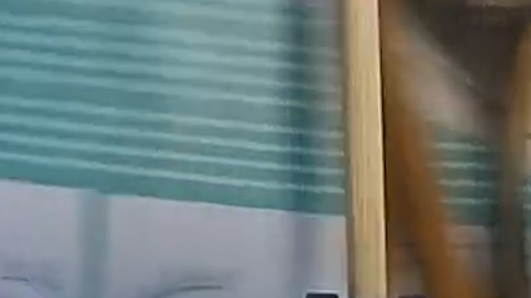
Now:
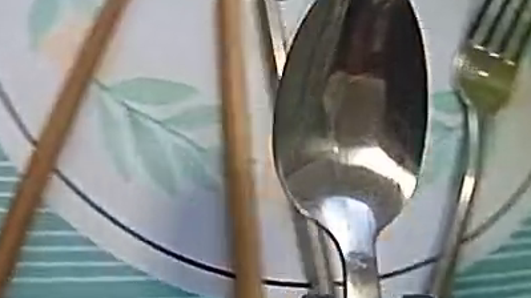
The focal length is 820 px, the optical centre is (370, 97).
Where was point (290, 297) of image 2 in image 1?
out of view
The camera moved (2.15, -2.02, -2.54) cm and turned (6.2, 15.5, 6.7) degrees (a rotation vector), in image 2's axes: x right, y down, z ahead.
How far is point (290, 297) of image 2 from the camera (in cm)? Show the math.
In image 1: out of view, so can't triangulate
Depth by eye ≈ 20.6 cm
